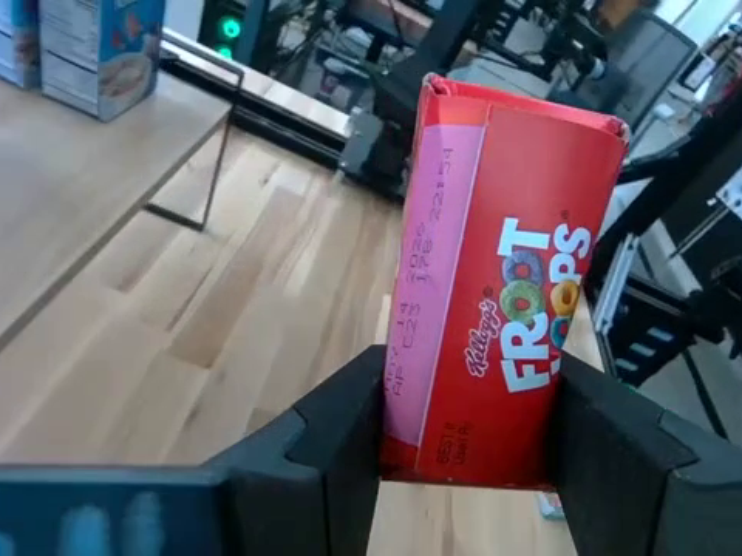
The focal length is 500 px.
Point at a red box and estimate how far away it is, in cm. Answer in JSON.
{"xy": [517, 156], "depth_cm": 8.2}
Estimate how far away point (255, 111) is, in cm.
70.8
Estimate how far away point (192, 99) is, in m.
0.413
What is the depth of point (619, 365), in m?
0.908
